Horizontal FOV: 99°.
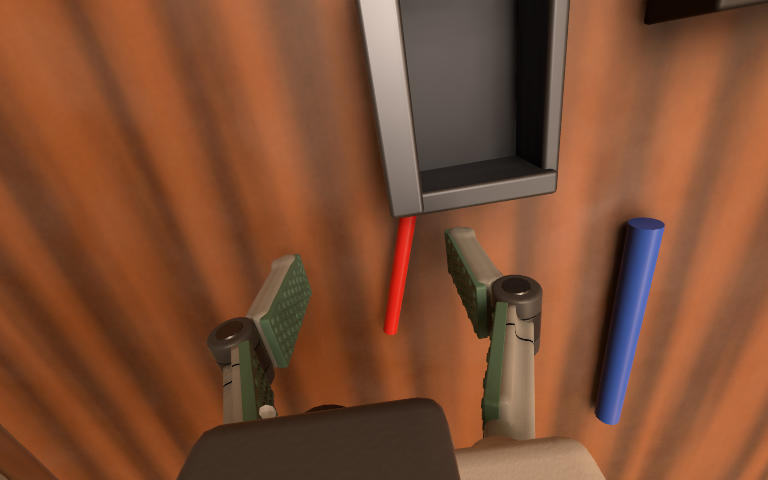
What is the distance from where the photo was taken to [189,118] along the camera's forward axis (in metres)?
0.16

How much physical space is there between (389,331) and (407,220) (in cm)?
7.6

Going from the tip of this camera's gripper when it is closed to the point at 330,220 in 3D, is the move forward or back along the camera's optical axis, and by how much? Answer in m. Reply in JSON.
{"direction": "forward", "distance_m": 0.025}

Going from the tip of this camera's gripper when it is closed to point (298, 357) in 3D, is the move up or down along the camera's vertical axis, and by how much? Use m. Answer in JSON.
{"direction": "down", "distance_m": 0.065}

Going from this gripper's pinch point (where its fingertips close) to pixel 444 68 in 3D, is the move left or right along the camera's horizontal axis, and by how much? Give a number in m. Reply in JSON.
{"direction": "right", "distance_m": 0.030}

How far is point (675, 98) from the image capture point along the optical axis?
160 mm

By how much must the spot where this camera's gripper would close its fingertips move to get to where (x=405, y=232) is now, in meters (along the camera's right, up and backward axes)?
(0.015, 0.019, -0.020)

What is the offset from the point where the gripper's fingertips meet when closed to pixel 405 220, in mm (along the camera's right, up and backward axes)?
(15, 25, -17)

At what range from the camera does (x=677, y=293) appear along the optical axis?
21.2cm

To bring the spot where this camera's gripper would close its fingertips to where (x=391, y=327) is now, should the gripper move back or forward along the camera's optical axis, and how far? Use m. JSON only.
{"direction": "forward", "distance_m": 0.048}

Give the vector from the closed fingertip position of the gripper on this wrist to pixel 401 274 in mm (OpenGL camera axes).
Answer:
(14, -4, -31)

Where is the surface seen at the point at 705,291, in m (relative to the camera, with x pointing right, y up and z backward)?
(0.205, -0.033, -0.212)

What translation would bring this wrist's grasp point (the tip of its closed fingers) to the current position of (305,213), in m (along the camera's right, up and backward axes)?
(-0.039, 0.030, -0.023)

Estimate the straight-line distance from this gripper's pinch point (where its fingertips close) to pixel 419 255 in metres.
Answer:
0.04

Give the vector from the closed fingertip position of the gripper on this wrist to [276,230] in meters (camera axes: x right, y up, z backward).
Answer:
(-0.056, 0.020, -0.026)

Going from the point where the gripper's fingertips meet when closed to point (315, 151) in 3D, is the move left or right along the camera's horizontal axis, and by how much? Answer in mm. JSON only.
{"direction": "left", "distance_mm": 30}

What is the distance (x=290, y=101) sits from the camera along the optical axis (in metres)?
0.15

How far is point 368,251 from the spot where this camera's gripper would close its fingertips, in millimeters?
35
